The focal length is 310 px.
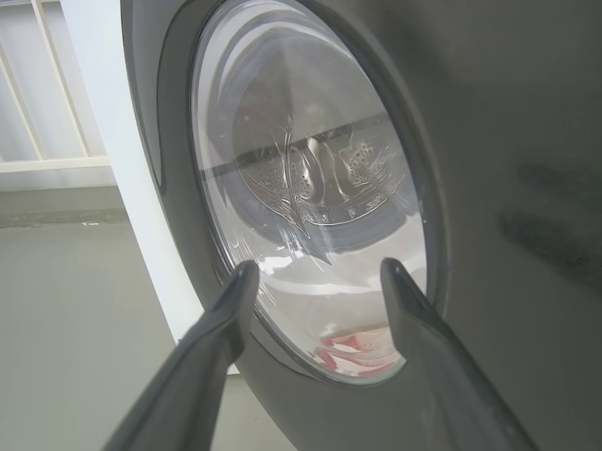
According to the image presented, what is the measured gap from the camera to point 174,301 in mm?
539

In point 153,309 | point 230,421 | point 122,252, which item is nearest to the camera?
point 230,421

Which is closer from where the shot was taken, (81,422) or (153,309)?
(81,422)

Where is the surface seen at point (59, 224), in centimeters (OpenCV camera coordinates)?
(-105.4, -0.3, 136.7)

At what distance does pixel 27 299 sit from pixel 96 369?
44.1cm

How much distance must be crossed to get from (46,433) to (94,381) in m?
0.120

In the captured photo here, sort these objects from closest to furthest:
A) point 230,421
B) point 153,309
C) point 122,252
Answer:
point 230,421 → point 153,309 → point 122,252

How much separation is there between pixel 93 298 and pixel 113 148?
2.328 ft

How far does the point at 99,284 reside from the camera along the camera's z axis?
981 mm

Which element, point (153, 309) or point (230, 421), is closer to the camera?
point (230, 421)

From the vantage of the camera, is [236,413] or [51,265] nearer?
[236,413]

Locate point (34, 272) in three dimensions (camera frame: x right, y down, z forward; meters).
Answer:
(-0.916, 0.161, 1.063)

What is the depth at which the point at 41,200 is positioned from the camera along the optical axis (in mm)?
1421

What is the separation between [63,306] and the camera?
90.3cm

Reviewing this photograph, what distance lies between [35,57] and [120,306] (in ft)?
3.336

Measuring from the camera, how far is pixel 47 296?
94.6cm

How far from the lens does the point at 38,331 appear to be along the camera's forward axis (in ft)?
2.688

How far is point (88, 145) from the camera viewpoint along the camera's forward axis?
130.3 centimetres

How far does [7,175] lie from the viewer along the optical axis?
56.66 inches

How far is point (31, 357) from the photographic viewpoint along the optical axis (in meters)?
0.743

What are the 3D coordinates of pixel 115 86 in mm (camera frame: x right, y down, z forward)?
(-224, -169, 384)

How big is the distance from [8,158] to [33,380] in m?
1.191

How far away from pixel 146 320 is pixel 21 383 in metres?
0.286
